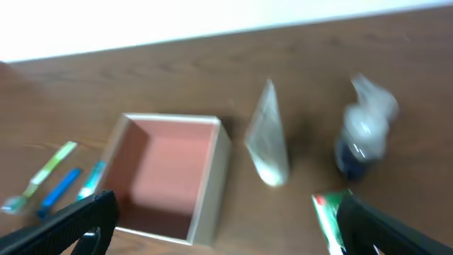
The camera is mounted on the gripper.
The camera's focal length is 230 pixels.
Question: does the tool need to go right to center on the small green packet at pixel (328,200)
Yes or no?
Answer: yes

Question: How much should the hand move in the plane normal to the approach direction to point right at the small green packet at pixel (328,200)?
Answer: 15 cm right; 17 cm down

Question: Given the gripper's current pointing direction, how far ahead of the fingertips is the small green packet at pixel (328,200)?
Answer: about 19 cm

